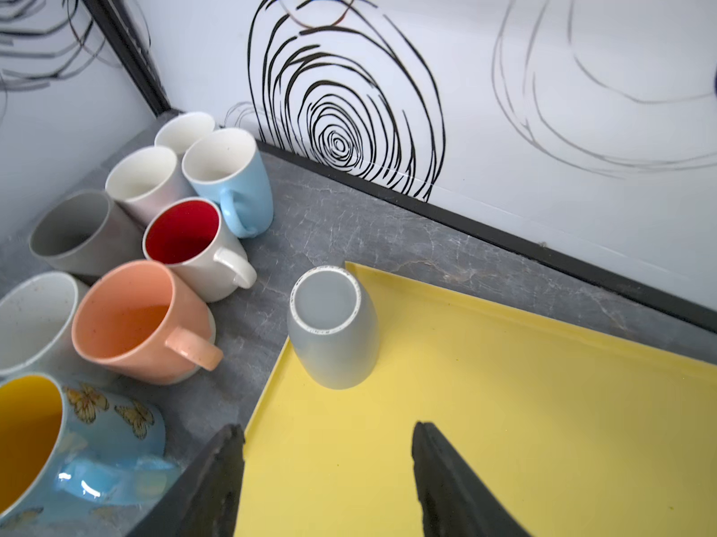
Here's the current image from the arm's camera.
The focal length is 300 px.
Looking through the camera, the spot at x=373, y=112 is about thirty-eight centimetres away.
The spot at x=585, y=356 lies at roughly twenty-nine centimetres from the camera.
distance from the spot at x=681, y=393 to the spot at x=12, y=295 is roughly fifty-eight centimetres
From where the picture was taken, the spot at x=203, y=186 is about twenty-nine centimetres away.
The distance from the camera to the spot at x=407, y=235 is thirty-seven centimetres.
